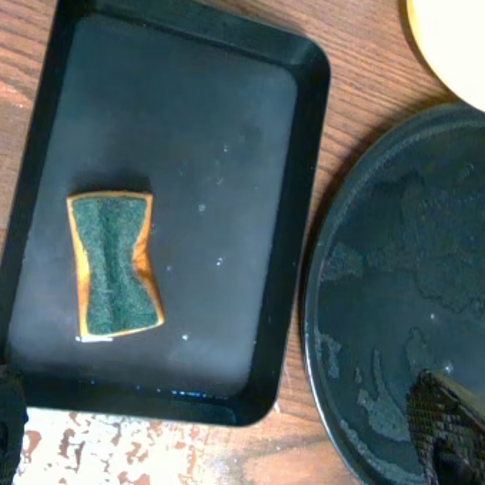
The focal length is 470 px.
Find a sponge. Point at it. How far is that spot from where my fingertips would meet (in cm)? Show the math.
Where the fingertips would meet: at (213, 393), depth ≈ 9.5 cm
Sponge: at (120, 311), depth ≈ 29.9 cm
Ahead = object depth − fingertip depth = 29.9 − 9.5 = 20.4 cm
Right of the fingertips ≈ -6.2 cm
Down from the fingertips ≈ 2.0 cm
Straight-line distance = √(ahead² + right² + down²) = √(20.4² + (-6.2)² + 2.0²) = 21.4 cm
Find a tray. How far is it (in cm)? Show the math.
Pixel: (183, 93)
Edge pixels: (120, 413), (207, 7)
Size in pixels = √((207 − 120)² + (413 − 7)²) = 415 px
True size ≈ 27.4 cm
Distance = focal length × true size / size in pixels = 470 × 27.4 / 415 = 31.0 cm
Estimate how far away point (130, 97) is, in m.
0.328
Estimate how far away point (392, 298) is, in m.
0.377
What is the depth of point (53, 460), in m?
0.310
